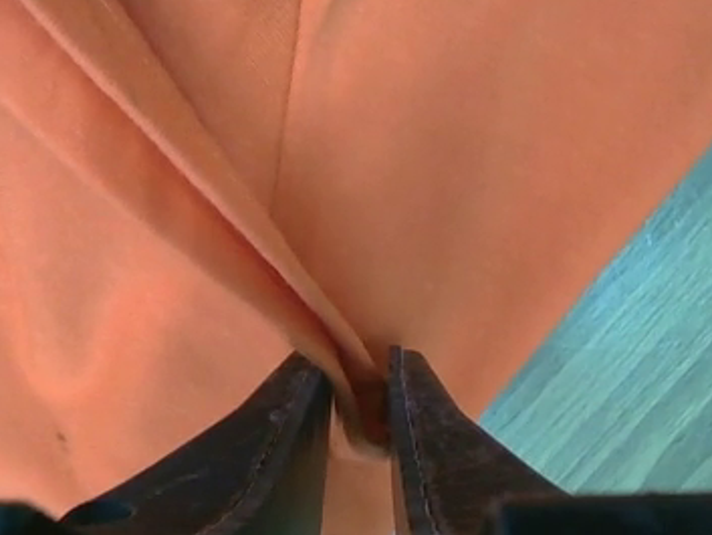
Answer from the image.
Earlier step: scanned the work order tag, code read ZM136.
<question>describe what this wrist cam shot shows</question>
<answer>A dark two-jaw gripper is at a raised fold of orange fabric that lies on a teal, wood-grain-looking surface.</answer>
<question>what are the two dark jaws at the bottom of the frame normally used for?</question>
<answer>gripping and holding things</answer>
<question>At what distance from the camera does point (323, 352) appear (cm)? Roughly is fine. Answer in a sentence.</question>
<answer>From the viewpoint of this photo, point (323, 352) is 16 cm away.</answer>
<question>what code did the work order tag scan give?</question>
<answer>The work order tag read ZM136.</answer>
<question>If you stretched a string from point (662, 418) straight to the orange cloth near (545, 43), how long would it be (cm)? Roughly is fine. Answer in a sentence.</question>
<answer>The distance from point (662, 418) to the orange cloth near (545, 43) is 9 cm.</answer>
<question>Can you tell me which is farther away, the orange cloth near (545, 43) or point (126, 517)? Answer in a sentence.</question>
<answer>Comparing point (126, 517) and the orange cloth near (545, 43), the more distant object is the orange cloth near (545, 43).</answer>
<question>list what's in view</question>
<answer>orange fabric, dark gripper jaws, teal surface</answer>
